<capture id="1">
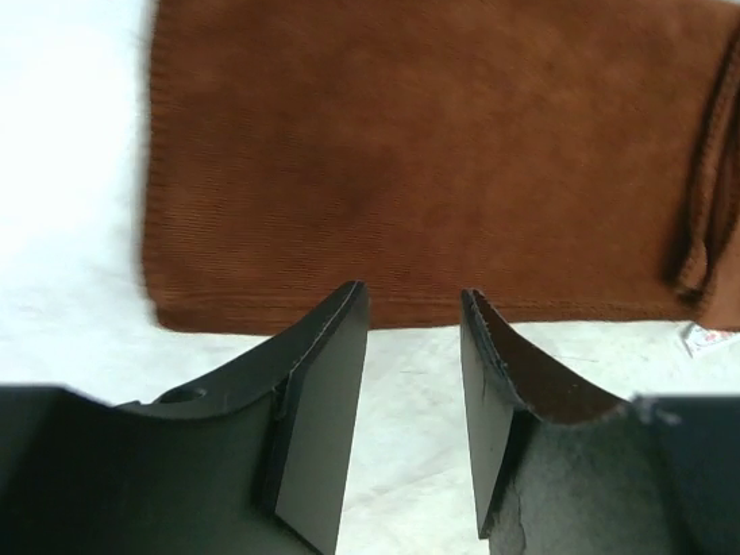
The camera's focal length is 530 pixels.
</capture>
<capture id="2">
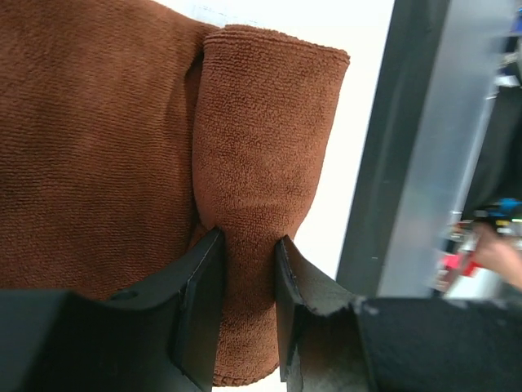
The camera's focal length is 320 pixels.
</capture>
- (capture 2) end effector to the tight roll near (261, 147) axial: 1.2 centimetres
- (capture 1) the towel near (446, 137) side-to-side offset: Right by 1.0 centimetres
